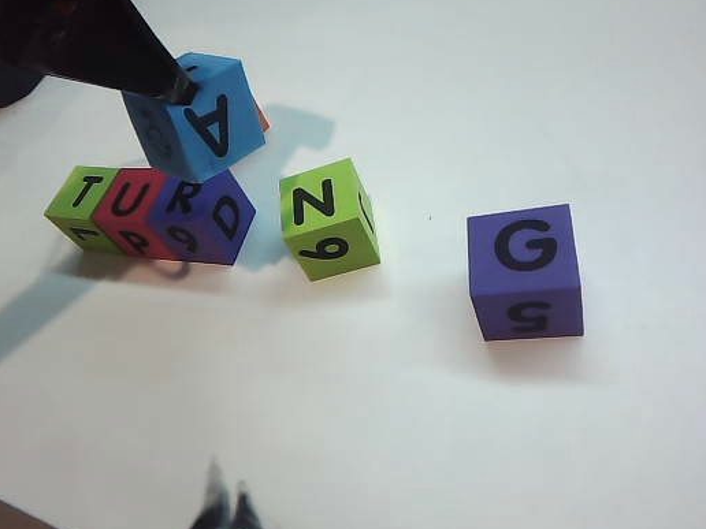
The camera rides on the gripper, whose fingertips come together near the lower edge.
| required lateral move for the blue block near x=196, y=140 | Left |
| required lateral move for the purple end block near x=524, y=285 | Right |
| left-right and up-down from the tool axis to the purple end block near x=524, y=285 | 11.9 centimeters right; 8.6 centimeters down |
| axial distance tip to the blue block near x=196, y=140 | 25.0 centimeters |
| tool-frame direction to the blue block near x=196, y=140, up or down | Down |
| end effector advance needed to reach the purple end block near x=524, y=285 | 19.2 centimeters |
